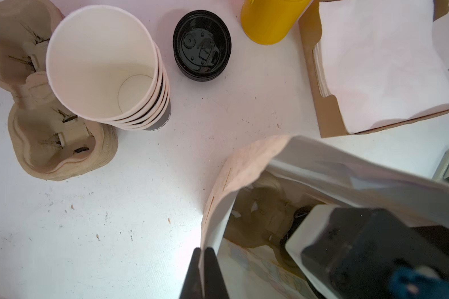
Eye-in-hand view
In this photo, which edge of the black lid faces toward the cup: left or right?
left

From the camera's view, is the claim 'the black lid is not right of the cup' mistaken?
yes

